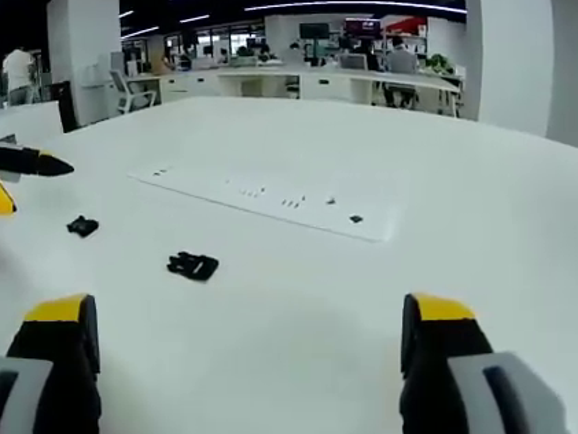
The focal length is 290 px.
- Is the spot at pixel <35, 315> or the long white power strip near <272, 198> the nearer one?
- the spot at pixel <35, 315>
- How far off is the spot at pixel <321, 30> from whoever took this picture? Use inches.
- 164.4 in
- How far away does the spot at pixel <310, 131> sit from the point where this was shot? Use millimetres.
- 468 mm
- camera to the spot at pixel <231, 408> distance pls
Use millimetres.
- 104 mm
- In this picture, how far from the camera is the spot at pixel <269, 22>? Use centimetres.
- 433.5 cm
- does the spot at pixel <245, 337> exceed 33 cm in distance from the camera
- no
